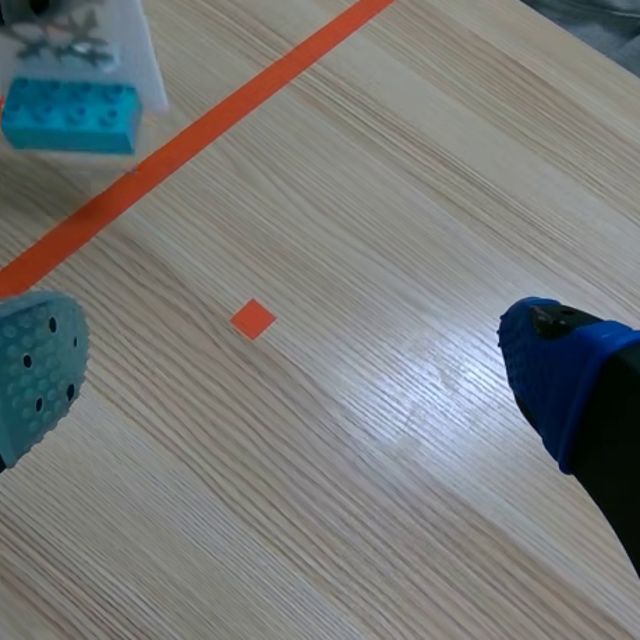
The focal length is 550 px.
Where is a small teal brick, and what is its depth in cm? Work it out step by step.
Pixel: (55, 116)
Opposite edges: (3, 112), (139, 120)
Size in the image = sqrt((139 - 3)^2 + (120 - 112)^2) = 136 px
Actual size ≈ 6.0 cm
Distance from the camera = focal length * actual size / size in the image = 550 * 6.0 / 136 = 24.3 cm
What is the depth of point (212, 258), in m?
0.332
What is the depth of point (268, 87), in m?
0.395
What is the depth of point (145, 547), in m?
0.264
